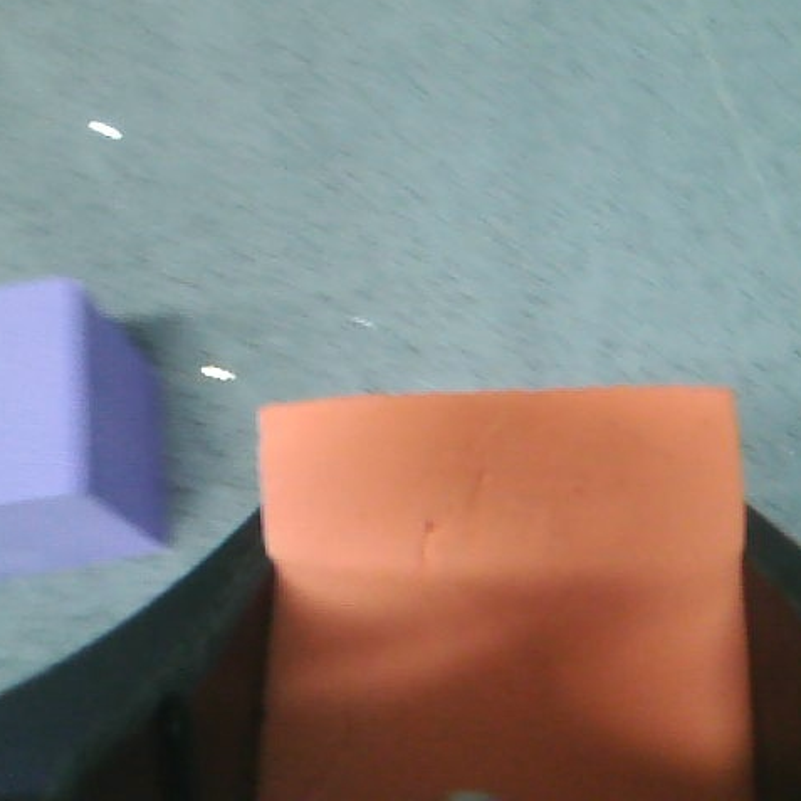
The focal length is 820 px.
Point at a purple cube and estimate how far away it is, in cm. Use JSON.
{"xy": [62, 430], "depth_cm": 20.1}
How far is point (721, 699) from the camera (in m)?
0.09
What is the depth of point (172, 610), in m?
0.08
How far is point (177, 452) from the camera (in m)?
0.26
